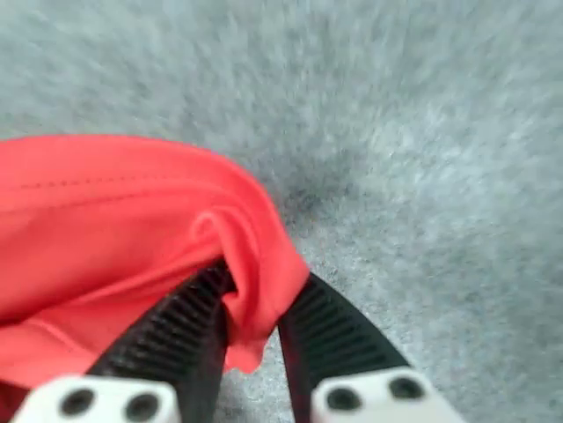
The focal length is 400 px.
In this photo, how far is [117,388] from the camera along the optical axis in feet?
0.24

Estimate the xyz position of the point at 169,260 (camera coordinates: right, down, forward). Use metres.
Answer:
(-0.041, 0.021, 0.155)

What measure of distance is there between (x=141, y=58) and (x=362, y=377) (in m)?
0.15

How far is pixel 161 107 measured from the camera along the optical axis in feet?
0.58

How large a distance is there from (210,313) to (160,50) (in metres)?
0.12

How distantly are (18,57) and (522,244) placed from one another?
0.799 feet

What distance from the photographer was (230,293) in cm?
12.1

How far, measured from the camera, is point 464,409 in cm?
22.2

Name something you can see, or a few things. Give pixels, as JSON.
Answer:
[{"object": "red shirt", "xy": [133, 221]}]

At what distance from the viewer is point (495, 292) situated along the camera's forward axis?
197 mm

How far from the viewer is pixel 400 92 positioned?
0.17 meters

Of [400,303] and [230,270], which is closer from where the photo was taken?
[230,270]

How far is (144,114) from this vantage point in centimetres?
18.0

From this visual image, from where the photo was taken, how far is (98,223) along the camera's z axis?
149mm

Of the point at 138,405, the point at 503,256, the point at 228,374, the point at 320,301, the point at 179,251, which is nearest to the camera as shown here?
the point at 138,405

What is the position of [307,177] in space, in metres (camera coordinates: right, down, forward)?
(0.014, -0.013, 0.184)

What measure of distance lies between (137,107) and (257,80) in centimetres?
5.5

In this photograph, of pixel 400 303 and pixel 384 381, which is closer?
pixel 384 381
